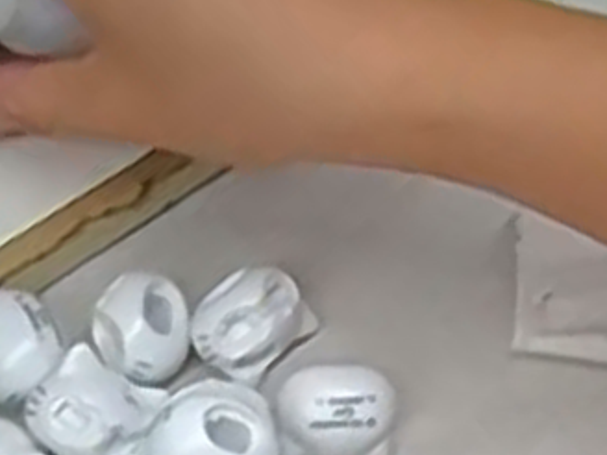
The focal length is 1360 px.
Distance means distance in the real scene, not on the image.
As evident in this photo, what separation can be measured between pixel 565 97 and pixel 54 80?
10.8 centimetres

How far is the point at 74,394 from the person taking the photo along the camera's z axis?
0.968 ft

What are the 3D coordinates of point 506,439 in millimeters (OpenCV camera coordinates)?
(46, 48, 306)

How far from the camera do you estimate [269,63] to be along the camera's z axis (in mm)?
269

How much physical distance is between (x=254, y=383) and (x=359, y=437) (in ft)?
0.098

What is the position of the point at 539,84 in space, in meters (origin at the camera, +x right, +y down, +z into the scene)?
(0.046, -0.028, 0.263)

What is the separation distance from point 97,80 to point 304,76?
4.6 centimetres

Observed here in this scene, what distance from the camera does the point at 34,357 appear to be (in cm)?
30.4

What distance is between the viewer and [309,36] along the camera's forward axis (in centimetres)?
26.8

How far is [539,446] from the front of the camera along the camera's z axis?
1.002ft

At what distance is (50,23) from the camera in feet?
0.955

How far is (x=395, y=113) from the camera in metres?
0.266

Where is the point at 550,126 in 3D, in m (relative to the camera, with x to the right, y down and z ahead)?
(0.048, -0.020, 0.262)

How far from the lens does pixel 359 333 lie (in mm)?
320

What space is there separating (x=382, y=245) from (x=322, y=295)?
19 mm

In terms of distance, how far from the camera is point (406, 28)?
0.274 m
